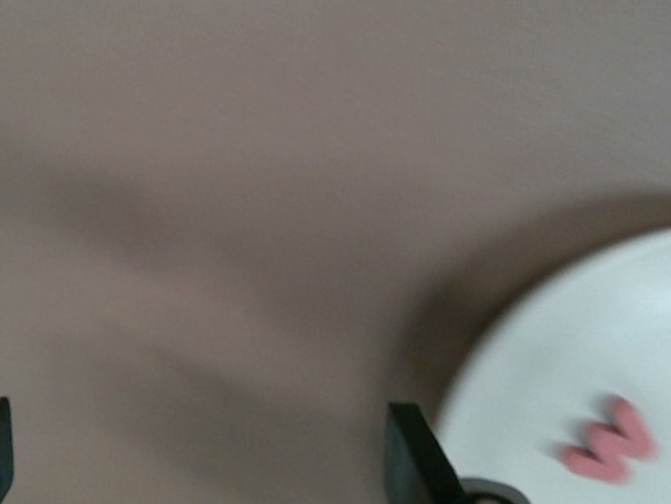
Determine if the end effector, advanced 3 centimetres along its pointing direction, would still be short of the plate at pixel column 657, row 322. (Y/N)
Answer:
Y
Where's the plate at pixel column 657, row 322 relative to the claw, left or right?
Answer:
Right
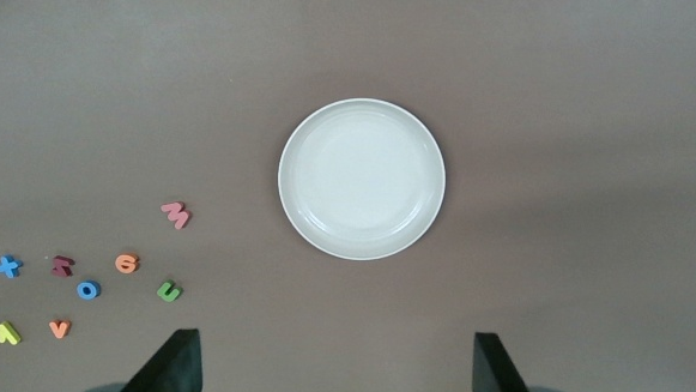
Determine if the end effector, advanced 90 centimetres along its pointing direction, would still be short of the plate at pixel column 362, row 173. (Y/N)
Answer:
N
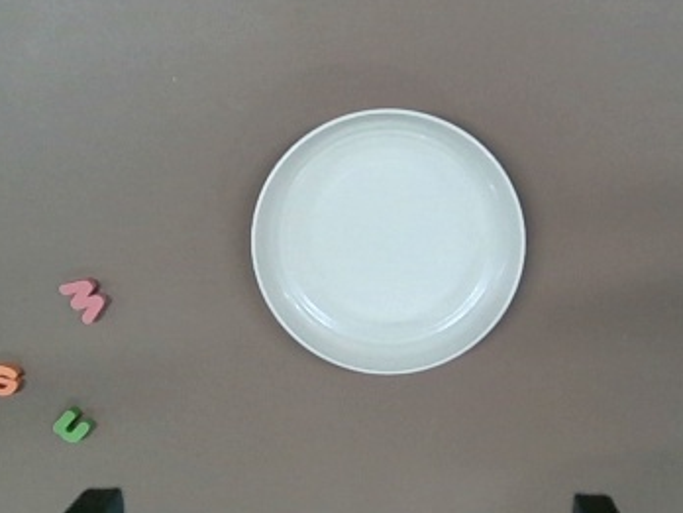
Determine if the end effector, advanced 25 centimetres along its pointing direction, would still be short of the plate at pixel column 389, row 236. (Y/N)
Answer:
Y
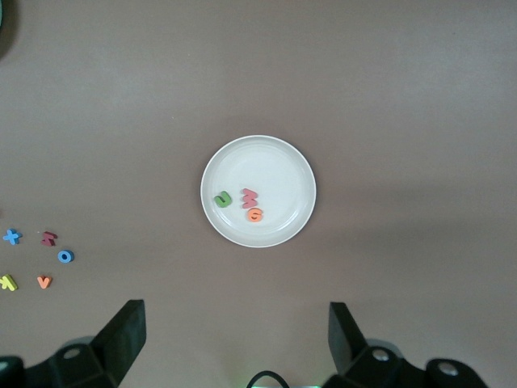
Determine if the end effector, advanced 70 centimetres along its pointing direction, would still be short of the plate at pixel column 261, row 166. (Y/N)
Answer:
N
